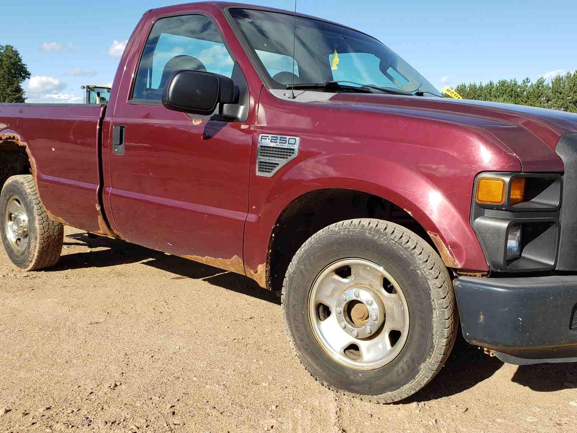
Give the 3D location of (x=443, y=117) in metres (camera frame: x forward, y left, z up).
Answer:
(2.55, -0.72, 0.46)

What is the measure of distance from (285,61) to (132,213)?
1.51 m

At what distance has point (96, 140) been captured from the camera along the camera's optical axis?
13.7ft

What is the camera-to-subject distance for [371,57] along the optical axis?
13.1 ft

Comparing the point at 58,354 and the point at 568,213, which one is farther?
the point at 58,354

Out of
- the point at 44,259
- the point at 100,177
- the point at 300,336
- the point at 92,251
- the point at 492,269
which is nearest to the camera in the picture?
the point at 492,269

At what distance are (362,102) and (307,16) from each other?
55.0 inches

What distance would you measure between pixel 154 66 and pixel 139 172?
783 mm

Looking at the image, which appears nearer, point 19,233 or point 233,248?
point 233,248

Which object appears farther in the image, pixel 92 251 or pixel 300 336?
pixel 92 251

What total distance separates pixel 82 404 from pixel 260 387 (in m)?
0.88

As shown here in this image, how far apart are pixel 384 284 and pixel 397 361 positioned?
1.23 ft

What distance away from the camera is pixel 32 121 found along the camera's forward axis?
15.9ft

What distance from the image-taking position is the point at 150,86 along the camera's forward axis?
397cm

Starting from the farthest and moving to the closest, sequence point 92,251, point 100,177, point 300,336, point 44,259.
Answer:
point 92,251 → point 44,259 → point 100,177 → point 300,336

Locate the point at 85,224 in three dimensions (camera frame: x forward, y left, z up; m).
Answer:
(4.48, 1.60, -0.06)

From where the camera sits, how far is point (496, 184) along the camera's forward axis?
7.37ft

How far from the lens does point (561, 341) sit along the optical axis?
2286 millimetres

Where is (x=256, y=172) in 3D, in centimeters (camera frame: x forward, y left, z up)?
(313, 18, 24)

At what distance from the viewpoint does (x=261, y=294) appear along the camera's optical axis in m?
4.66

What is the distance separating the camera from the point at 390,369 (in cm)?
261

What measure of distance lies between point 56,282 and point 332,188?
3196 mm

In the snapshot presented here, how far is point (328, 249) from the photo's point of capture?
2.78 m
